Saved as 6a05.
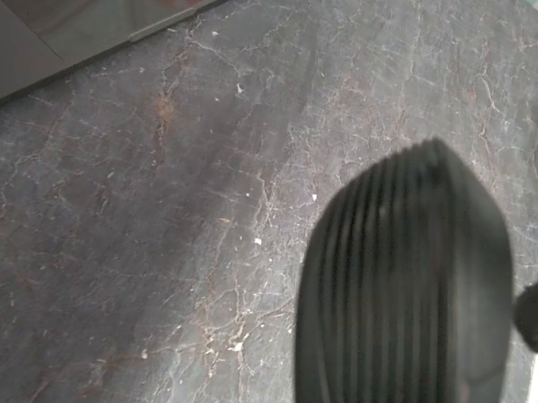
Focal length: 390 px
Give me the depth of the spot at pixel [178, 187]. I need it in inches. Around 10.6 inches.
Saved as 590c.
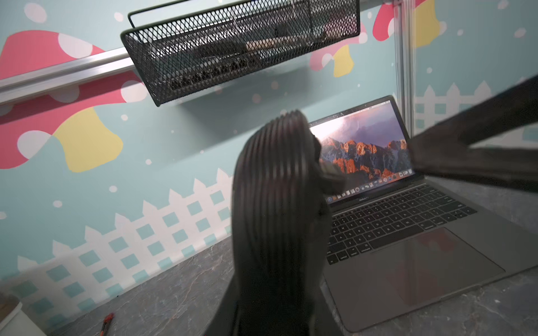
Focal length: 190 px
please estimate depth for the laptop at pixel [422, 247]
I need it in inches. Depth: 12.2 inches.
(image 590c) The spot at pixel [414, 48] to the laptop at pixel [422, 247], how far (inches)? About 21.5 inches apart.
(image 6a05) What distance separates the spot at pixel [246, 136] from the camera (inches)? I'd estimate 11.6 inches.
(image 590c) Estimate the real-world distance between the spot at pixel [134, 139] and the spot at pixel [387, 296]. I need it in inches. Estimated: 20.7 inches.
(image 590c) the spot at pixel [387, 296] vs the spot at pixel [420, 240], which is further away The spot at pixel [420, 240] lies farther out.
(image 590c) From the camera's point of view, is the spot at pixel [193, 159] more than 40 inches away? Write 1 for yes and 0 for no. 0
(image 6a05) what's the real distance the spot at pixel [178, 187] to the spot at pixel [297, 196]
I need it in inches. Close to 3.0 inches.
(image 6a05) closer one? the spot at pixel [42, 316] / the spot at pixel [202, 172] That would be the spot at pixel [42, 316].
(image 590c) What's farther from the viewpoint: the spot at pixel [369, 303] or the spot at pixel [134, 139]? It would be the spot at pixel [134, 139].
